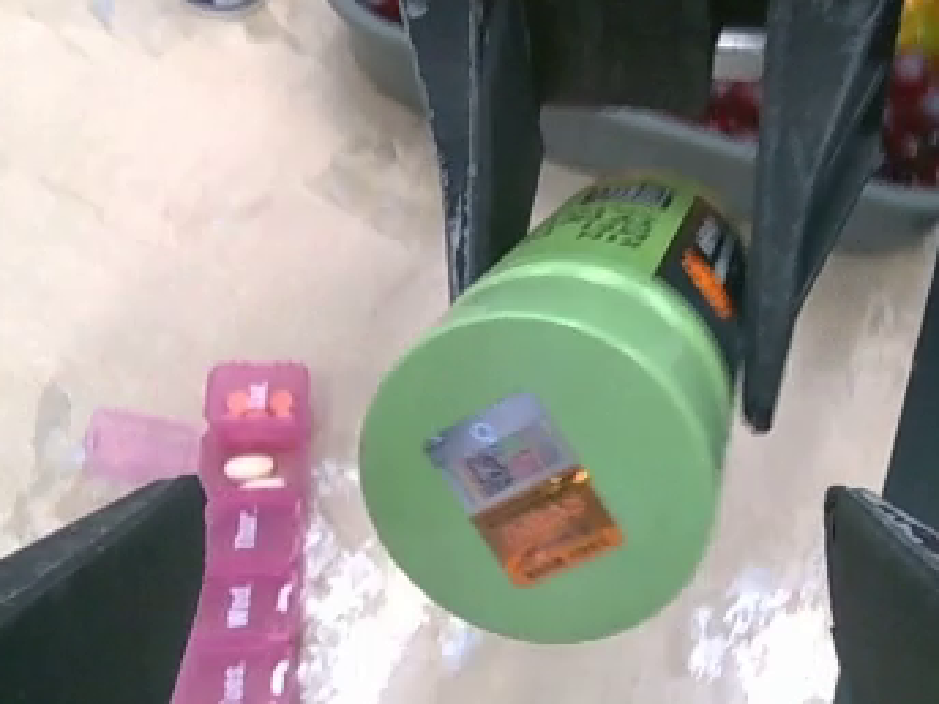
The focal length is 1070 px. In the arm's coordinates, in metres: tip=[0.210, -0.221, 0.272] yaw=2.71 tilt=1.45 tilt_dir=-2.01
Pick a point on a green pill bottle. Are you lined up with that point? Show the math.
Green pill bottle: pixel (541, 448)
Where the gripper would land if lowered vertically: (510, 511)
Error right in the picture: about 0.003 m
Error up in the picture: about 0.003 m
Picture right, in the arm's axes = (cos(yaw), sin(yaw)) = (cos(2.71), sin(2.71)) = (-0.908, 0.418)
Picture up, in the arm's axes = (-sin(yaw), cos(yaw)) = (-0.418, -0.908)
Move = error right * picture right + error up * picture up = 0.003 * (-0.908, 0.418) + 0.003 * (-0.418, -0.908) = (-0.004, -0.001) m
Goal = tip + move = (0.210, -0.221) + (-0.004, -0.001) = (0.206, -0.222) m
Distance to move = sqrt((-0.004)^2 + (-0.001)^2) = 0.004 m
Lined up (within 0.02 m)? 0.004 < 0.02, so yes
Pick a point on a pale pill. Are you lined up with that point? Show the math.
Pale pill: pixel (244, 465)
Where the gripper would land if lowered vertically: (510, 511)
Error right in the picture: about -0.095 m
Error up in the picture: about 0.132 m
Picture right, in the arm's axes = (cos(yaw), sin(yaw)) = (cos(2.71), sin(2.71)) = (-0.908, 0.418)
Picture up, in the arm's axes = (-sin(yaw), cos(yaw)) = (-0.418, -0.908)
Move = error right * picture right + error up * picture up = -0.095 * (-0.908, 0.418) + 0.132 * (-0.418, -0.908) = (0.031, -0.160) m
Goal = tip + move = (0.210, -0.221) + (0.031, -0.160) = (0.241, -0.381) m
Distance to move = sqrt(0.031^2 + (-0.160)^2) = 0.163 m
Lined up (within 0.02 m)? 0.163 >= 0.02, so no
